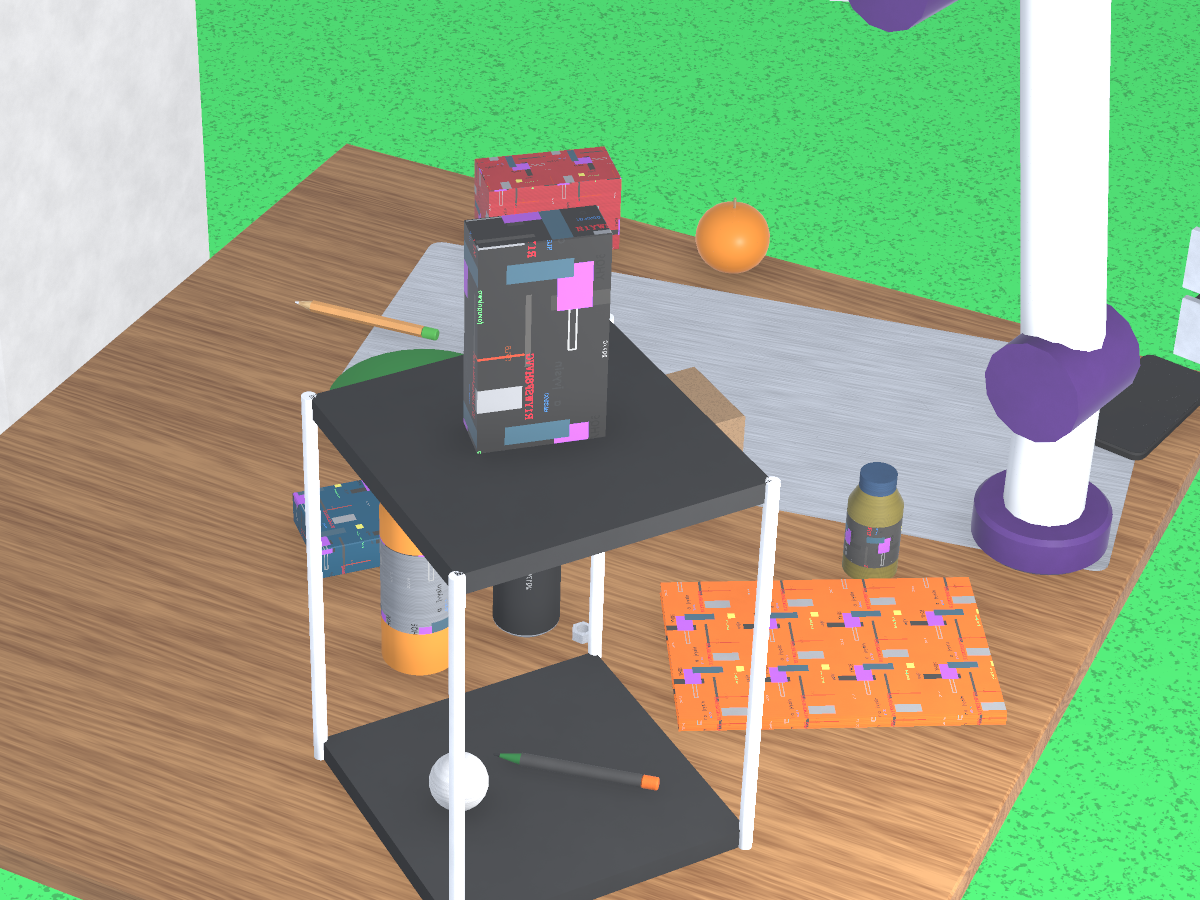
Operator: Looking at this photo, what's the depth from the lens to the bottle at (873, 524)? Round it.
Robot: 8 feet.
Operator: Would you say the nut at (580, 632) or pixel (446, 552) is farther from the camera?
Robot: The nut at (580, 632).
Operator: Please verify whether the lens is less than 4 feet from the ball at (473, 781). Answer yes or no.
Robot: No.
